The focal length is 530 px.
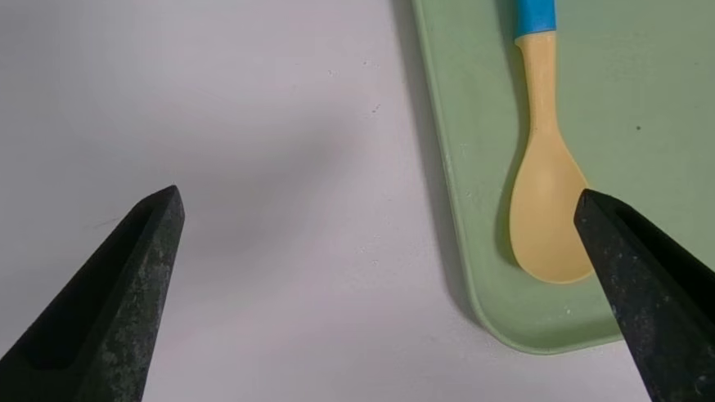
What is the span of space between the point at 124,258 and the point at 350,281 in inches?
5.85

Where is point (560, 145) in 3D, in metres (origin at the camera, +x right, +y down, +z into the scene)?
(0.086, -0.023, 0.227)

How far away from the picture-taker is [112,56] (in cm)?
22.7

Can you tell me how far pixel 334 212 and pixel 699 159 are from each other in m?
0.161

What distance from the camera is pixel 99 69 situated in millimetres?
227

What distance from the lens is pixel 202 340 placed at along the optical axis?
0.232 m

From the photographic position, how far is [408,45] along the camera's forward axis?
23.0 centimetres

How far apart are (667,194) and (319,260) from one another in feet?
0.511

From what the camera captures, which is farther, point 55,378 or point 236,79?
point 236,79

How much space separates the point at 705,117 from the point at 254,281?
210 mm

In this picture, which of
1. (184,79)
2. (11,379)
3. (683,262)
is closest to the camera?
(11,379)

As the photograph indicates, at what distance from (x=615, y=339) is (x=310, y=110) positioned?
0.540 ft

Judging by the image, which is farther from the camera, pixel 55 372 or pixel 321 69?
pixel 321 69

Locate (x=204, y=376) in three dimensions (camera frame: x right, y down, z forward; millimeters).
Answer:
(-69, 79, 233)

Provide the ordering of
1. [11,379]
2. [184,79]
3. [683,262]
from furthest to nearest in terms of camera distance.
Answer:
[184,79], [683,262], [11,379]

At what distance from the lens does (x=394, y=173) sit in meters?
0.232

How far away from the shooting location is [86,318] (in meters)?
0.079

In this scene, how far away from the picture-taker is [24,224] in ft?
0.748

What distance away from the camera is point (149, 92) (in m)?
0.228

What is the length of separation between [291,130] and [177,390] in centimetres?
12.8

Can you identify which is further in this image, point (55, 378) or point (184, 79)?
point (184, 79)

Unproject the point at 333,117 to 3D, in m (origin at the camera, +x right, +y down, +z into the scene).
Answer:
(-0.011, -0.036, 0.231)

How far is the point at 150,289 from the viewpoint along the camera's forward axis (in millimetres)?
97
